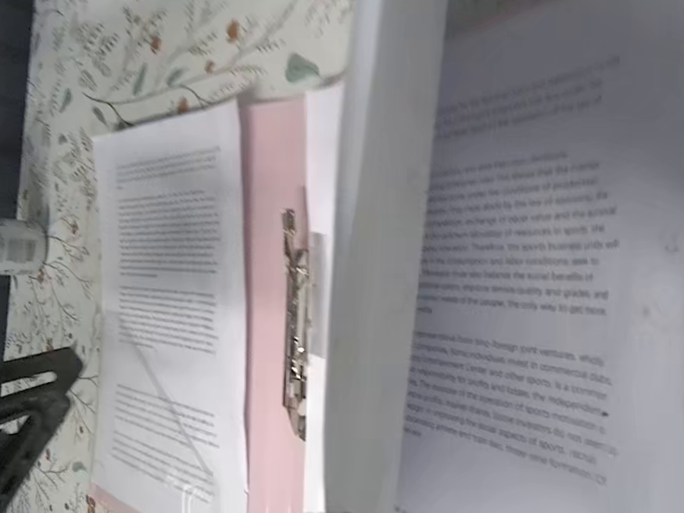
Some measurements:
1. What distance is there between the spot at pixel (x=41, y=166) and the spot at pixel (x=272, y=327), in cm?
40.8
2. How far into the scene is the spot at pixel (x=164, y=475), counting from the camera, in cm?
41.1
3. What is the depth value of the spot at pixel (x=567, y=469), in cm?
22.3
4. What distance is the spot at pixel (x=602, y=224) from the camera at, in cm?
21.7
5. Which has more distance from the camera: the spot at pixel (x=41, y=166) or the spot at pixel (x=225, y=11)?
spot at pixel (x=41, y=166)
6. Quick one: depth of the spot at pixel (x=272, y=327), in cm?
34.6
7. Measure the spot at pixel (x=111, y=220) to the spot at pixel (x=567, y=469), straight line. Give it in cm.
41.0
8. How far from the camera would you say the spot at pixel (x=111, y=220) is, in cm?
47.4
